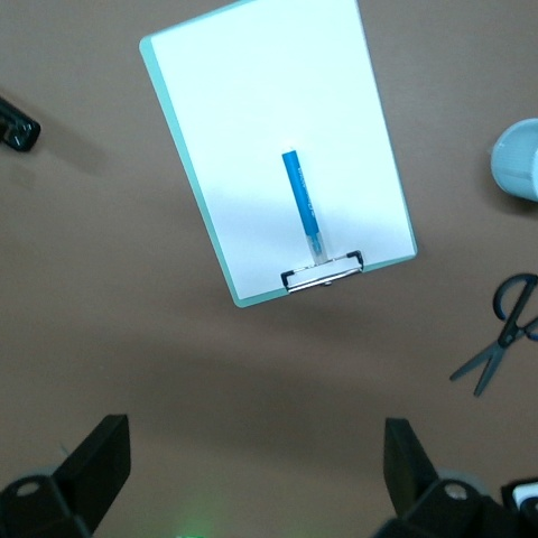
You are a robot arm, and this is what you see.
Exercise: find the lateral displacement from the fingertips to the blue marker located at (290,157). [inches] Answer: 0.6 in right.
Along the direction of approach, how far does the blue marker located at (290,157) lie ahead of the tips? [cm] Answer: 31.7 cm.
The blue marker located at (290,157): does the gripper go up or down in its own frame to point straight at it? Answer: Up.
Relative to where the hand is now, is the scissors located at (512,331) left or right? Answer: Right.
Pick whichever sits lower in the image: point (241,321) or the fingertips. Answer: The fingertips.
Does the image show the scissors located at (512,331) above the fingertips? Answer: Yes.
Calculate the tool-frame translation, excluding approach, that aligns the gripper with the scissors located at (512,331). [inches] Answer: 10.9 in right, then 2.0 in down.
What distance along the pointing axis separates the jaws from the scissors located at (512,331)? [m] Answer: 0.338 m.
